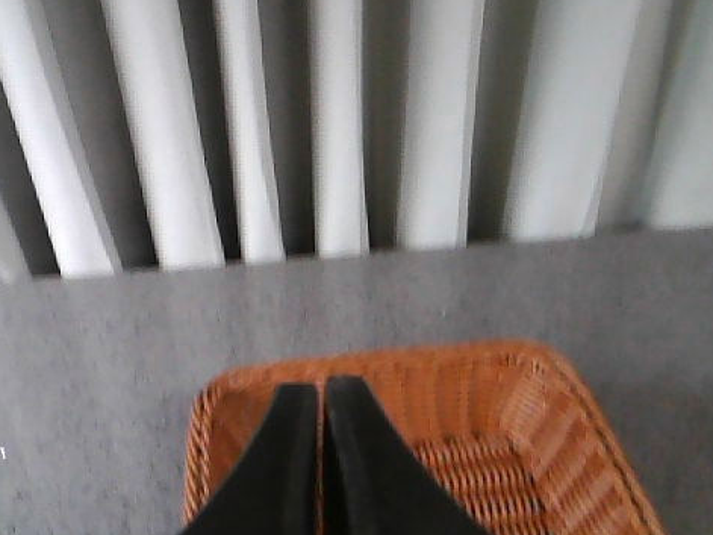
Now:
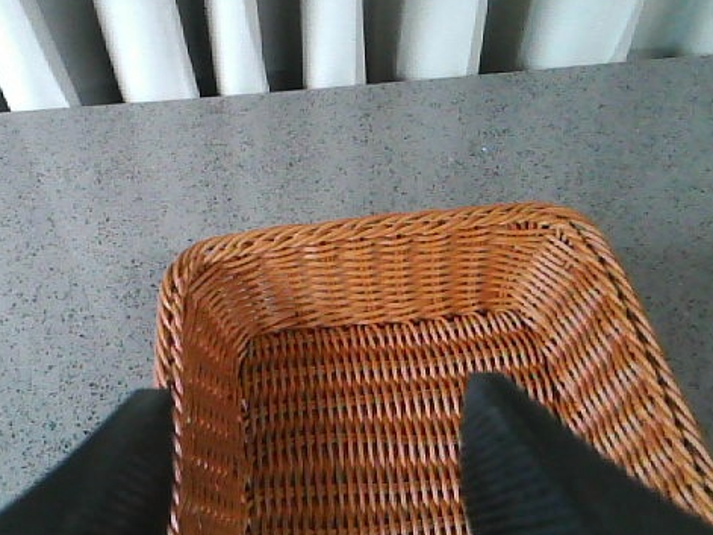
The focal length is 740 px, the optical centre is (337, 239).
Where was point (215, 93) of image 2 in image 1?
[239, 258]
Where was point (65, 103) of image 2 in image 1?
[110, 268]
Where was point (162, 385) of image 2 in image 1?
[193, 491]
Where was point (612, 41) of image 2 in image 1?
[579, 218]
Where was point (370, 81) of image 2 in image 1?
[372, 248]
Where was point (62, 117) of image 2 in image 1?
[107, 280]
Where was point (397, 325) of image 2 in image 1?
hidden
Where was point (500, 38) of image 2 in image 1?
[484, 214]
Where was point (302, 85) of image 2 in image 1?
[314, 252]
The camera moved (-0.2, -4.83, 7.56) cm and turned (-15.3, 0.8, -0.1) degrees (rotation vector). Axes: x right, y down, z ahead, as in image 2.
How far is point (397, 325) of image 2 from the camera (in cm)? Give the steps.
Match in image 1: hidden, so can't triangulate
Estimated depth ≈ 44.6 cm
